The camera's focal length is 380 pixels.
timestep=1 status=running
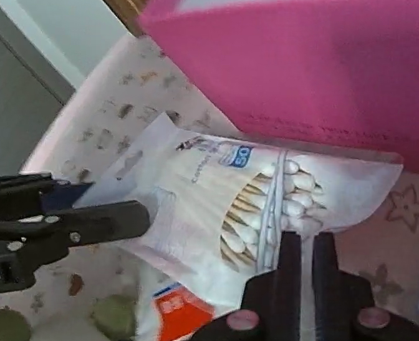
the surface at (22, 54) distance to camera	124.5cm.
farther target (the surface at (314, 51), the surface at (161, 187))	The surface at (161, 187).
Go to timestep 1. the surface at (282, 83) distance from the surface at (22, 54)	136.6cm.
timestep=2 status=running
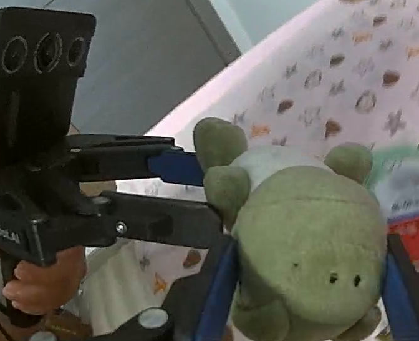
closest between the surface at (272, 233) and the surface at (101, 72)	The surface at (272, 233).
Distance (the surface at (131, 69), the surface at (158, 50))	12.2cm.
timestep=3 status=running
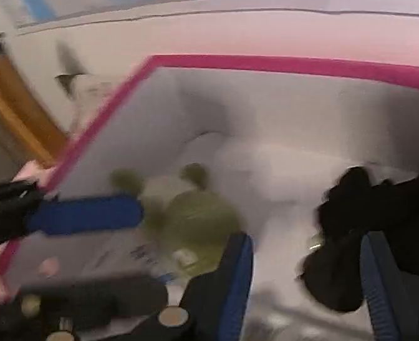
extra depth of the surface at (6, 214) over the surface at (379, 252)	7.2cm.
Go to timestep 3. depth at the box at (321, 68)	23.3cm.
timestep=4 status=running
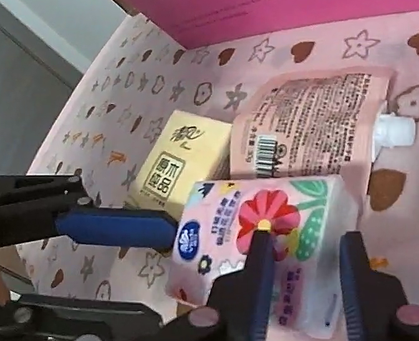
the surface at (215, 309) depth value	8.7cm.
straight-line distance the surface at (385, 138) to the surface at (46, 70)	152.8cm.
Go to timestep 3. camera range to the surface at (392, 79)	20.2cm.
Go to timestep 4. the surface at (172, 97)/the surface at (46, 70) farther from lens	The surface at (46, 70).
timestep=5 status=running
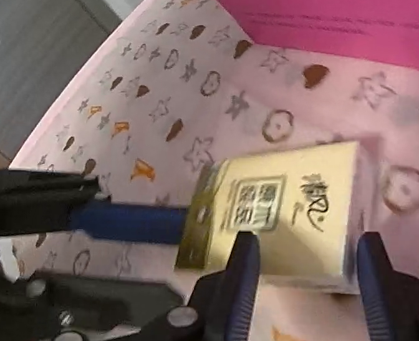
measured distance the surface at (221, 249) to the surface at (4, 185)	11.9cm.
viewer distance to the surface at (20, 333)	10.1cm.
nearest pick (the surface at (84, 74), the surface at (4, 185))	The surface at (4, 185).
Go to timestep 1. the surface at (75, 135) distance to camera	39.5cm.
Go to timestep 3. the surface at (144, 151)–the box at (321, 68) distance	19.6cm.
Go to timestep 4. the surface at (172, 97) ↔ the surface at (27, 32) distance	135.0cm.
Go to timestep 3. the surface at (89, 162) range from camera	32.6cm.
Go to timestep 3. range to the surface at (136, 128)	35.5cm.
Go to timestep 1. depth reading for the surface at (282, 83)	15.1cm.
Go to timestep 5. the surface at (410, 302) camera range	7.6cm.
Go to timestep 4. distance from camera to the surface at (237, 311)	8.5cm.
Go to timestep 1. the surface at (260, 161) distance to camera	16.0cm.
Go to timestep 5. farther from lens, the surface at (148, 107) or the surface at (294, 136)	The surface at (148, 107).
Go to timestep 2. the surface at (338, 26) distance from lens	42.1cm.
